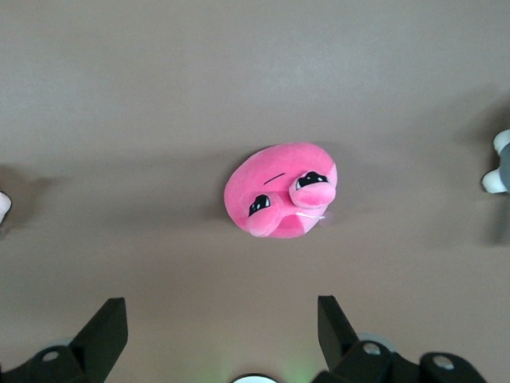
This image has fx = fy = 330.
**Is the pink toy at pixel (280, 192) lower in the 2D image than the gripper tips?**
no

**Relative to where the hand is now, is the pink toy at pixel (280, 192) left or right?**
right

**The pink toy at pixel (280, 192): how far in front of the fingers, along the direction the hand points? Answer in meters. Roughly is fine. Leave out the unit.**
0.29

